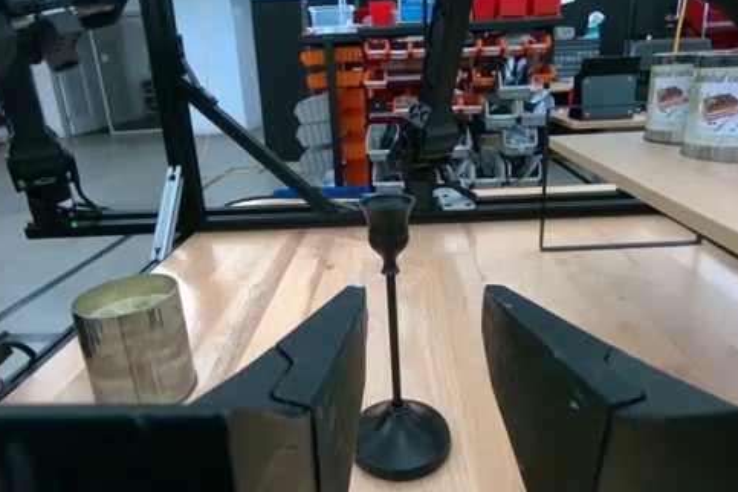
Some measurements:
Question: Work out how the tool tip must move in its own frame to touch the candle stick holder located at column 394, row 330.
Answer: Right: 0.1 centimeters, down: 11.2 centimeters, forward: 16.1 centimeters

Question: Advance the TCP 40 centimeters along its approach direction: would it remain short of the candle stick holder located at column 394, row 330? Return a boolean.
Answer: False

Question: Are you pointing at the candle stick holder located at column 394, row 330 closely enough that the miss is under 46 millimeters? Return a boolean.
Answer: False

